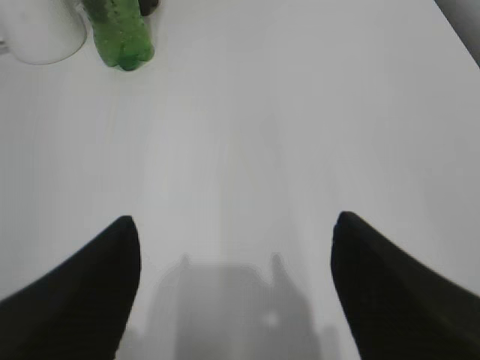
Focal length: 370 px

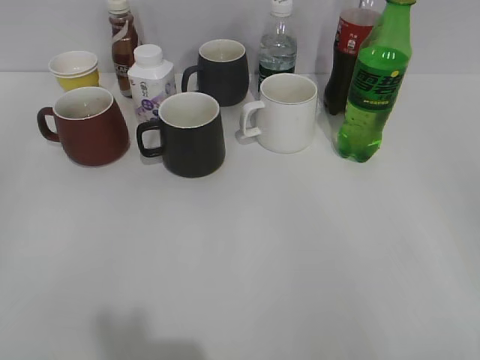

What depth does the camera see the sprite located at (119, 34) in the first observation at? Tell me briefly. Approximately 36.7 centimetres.
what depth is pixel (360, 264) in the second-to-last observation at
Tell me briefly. Looks like 9.9 centimetres.
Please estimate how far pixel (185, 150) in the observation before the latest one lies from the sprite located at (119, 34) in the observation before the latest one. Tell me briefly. About 13.9 centimetres.
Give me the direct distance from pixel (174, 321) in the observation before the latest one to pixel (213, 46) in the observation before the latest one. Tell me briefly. Just about 29.7 centimetres.
